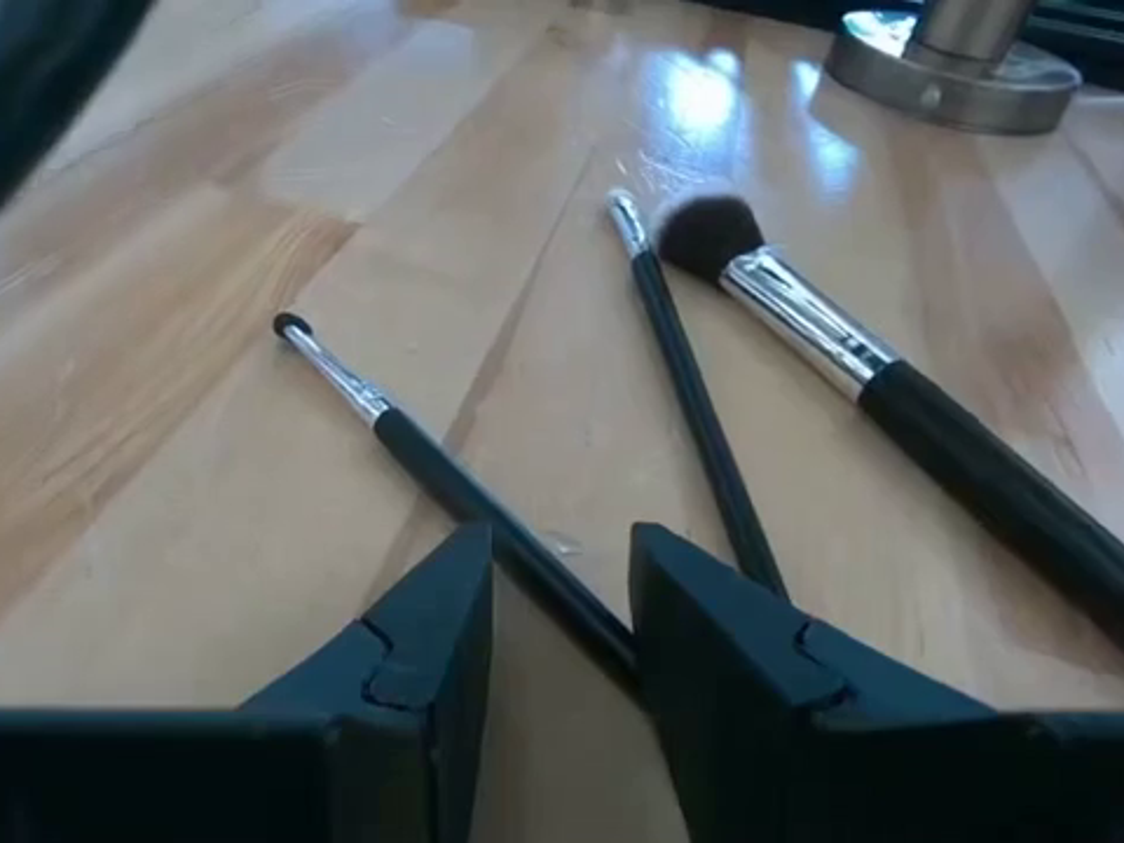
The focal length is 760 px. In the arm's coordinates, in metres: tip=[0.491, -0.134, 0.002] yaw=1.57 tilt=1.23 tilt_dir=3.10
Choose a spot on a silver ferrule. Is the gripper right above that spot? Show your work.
Silver ferrule: at (811, 324)
Spot straight below the gripper: (560, 589)
Offset right in the image ≈ 0.059 m
Offset up in the image ≈ 0.070 m
Image right, in the arm's axes = (cos(yaw), sin(yaw)) = (cos(1.57), sin(1.57)) = (0.001, 1.000)
Image up, in the arm's axes = (-sin(yaw), cos(yaw)) = (-1.000, 0.001)
Move = offset right · image right + offset up · image up = 0.059 · (0.001, 1.000) + 0.070 · (-1.000, 0.001) = (-0.070, 0.059) m
Target = tip + move = (0.491, -0.134) + (-0.070, 0.059) = (0.421, -0.075) m
Length of the move = √((-0.070)² + 0.059²) = 0.092 m
Lined up (within 0.02 m)? 0.092 ≥ 0.02, so no
